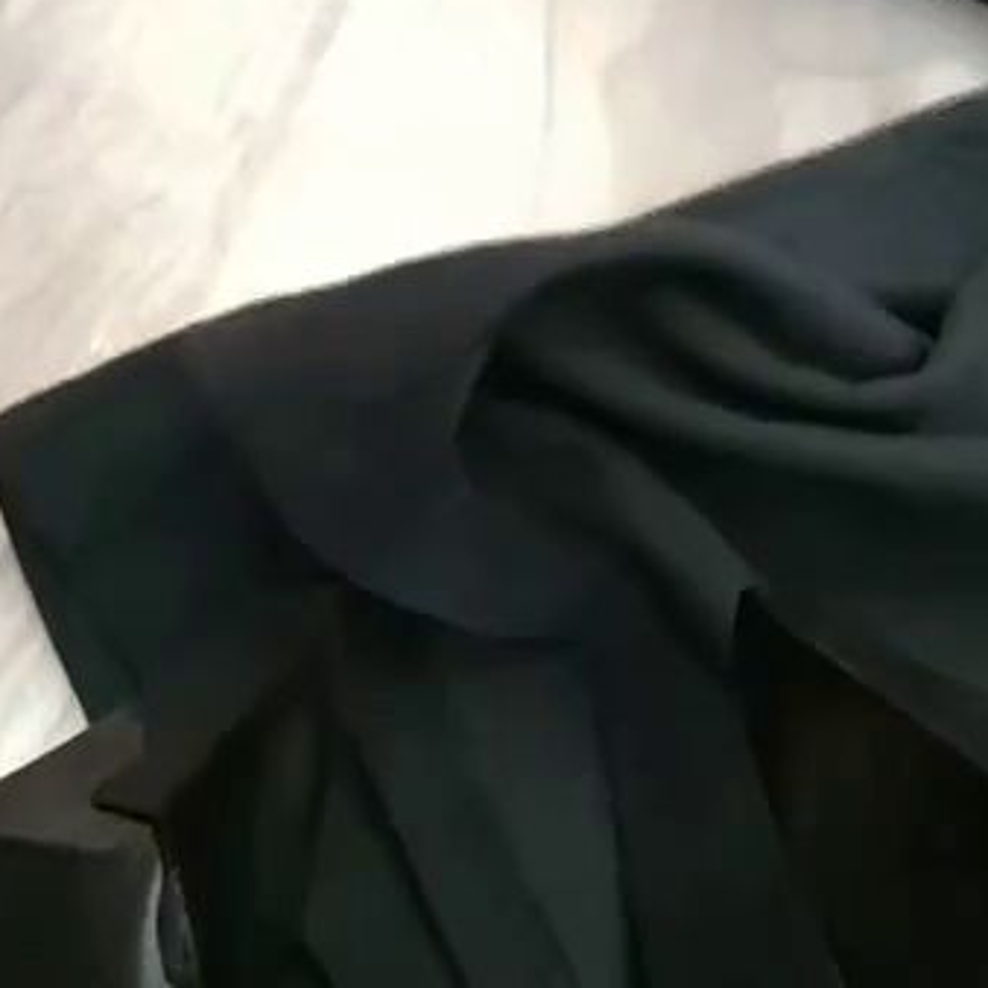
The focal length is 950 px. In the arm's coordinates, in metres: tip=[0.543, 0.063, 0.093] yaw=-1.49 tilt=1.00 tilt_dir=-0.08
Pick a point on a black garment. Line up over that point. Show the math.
Black garment: at (919, 413)
Spot straight below the gripper: (423, 805)
Error right in the image ≈ 0.103 m
Error up in the image ≈ 0.081 m
Image right, in the arm's axes = (cos(yaw), sin(yaw)) = (cos(-1.49), sin(-1.49)) = (0.081, -0.997)
Image up, in the arm's axes = (-sin(yaw), cos(yaw)) = (0.997, 0.081)
Move = error right * image right + error up * image up = 0.103 * (0.081, -0.997) + 0.081 * (0.997, 0.081) = (0.089, -0.096) m
New position = tip + move = (0.543, 0.063) + (0.089, -0.096) = (0.632, -0.033) m
Length of the move = sqrt(0.089^2 + (-0.096)^2) = 0.131 m
Lined up to begin with (within 0.02 m)? 0.131 >= 0.02, so no
